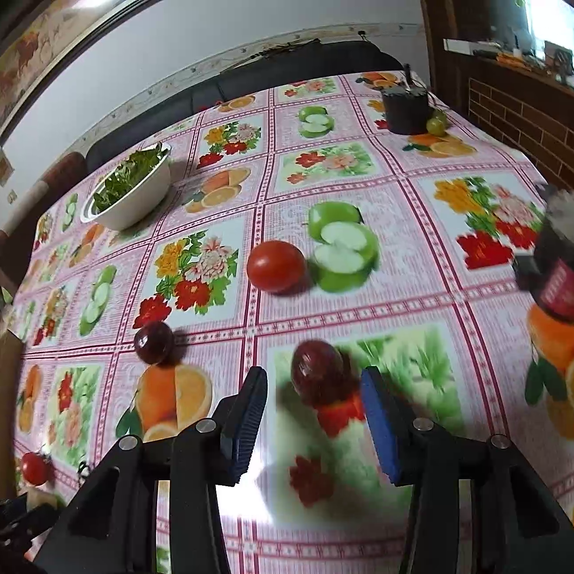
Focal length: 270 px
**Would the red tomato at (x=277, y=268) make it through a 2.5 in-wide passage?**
yes

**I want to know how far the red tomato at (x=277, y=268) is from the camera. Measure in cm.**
15.4

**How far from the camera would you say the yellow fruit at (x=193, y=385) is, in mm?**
145

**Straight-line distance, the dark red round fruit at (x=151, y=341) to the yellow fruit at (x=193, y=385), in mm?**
39

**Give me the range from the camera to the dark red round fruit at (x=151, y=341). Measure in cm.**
14.7

